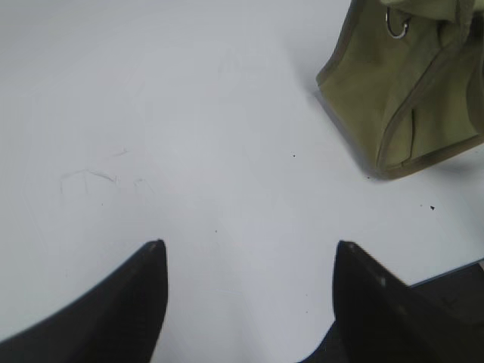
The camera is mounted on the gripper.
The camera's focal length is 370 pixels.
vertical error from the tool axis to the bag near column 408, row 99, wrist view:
13 mm up
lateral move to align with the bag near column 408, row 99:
141 mm right
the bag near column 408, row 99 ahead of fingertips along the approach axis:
225 mm
